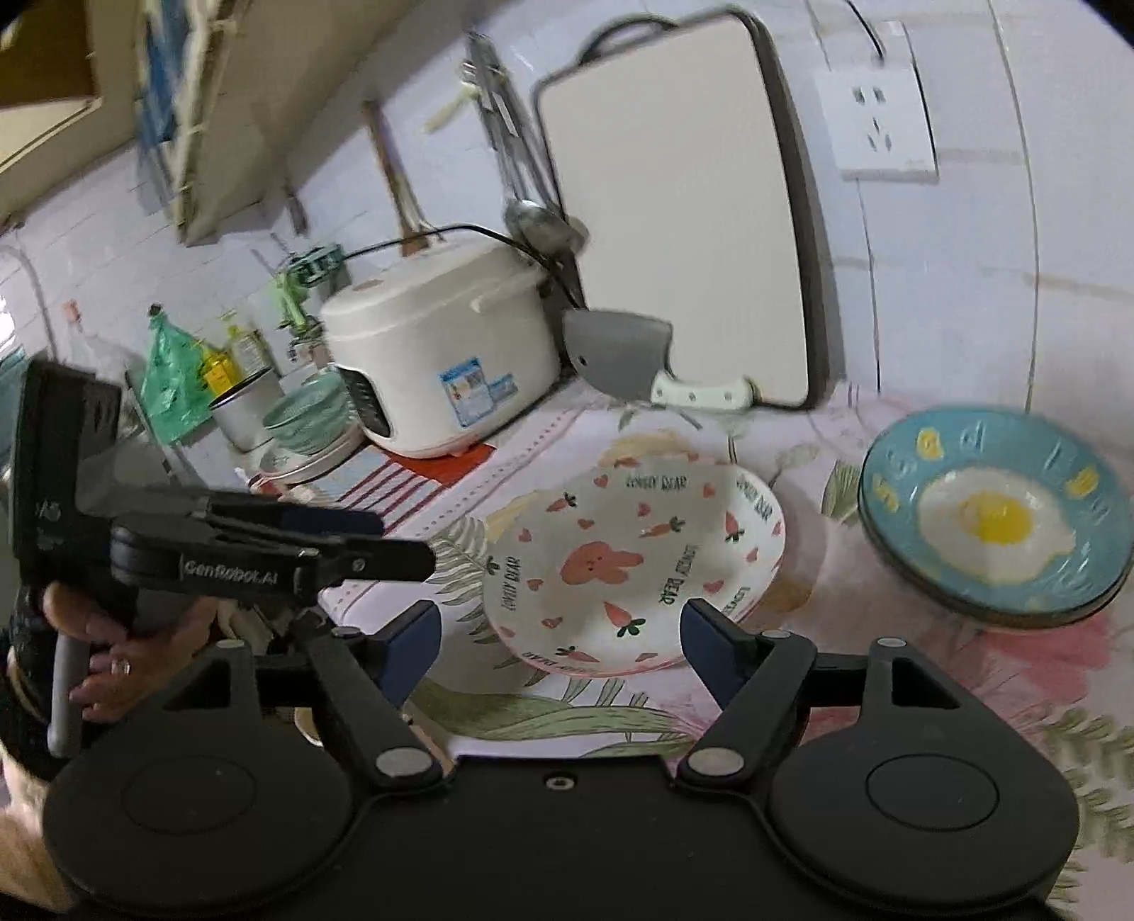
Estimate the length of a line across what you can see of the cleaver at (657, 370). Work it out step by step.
Physical size ≈ 8.5 cm
Edges: (654, 403), (664, 321)
Size in pixels = √((664 - 654)² + (403 - 321)²) = 83 px
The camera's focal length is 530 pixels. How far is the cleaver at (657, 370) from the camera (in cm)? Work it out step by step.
Depth = focal length · physical size / size in pixels = 530 · 8.5 / 83 = 54.3 cm
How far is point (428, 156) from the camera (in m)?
0.662
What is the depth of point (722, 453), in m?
0.425
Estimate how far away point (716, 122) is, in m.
0.347
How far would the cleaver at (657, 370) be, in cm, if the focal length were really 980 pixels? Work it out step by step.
Depth = focal length · physical size / size in pixels = 980 · 8.5 / 83 = 100.4 cm
